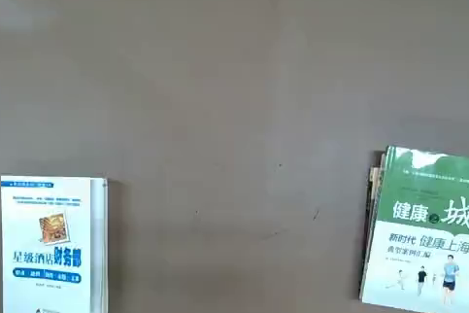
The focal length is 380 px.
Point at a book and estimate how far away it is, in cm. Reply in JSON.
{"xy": [54, 217], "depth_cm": 58.4}
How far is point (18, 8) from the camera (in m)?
0.607
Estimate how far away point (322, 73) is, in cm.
59.4
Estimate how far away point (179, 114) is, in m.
0.605
